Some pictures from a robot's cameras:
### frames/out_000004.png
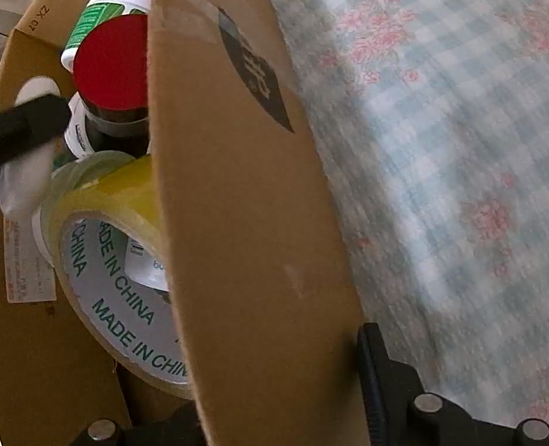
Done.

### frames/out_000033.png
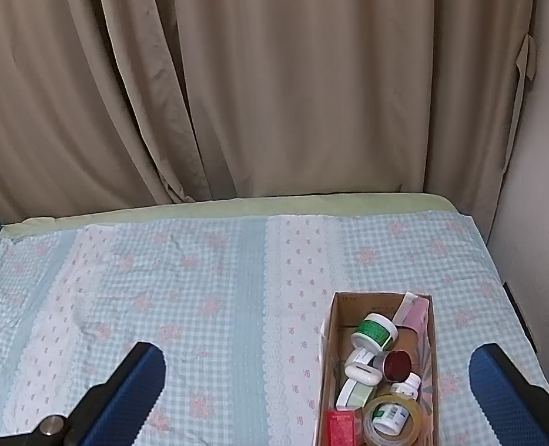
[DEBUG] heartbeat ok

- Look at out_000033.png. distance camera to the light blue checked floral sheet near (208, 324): 73.8 centimeters
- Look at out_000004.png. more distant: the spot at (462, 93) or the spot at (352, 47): the spot at (352, 47)
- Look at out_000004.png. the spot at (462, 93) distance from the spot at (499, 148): 5.4 centimeters
